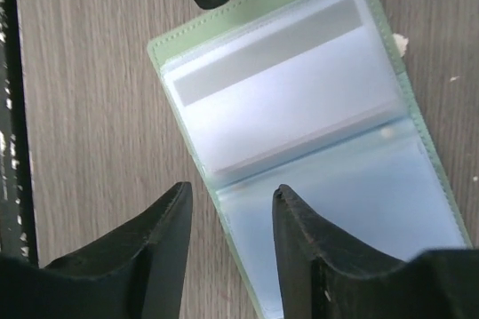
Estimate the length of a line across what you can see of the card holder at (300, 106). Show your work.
Actual size ≈ 10.1 cm
Edge pixels: (206, 185), (414, 98)
Size in pixels = √((414 - 206)² + (185 - 98)²) = 225 px
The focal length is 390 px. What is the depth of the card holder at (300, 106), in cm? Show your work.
Depth = focal length × actual size / size in pixels = 390 × 10.1 / 225 = 17.5 cm
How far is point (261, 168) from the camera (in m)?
0.175
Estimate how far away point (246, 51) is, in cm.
17.0
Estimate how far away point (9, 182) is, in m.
0.220
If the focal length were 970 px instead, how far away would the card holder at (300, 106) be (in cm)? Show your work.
Depth = focal length × actual size / size in pixels = 970 × 10.1 / 225 = 43.5 cm
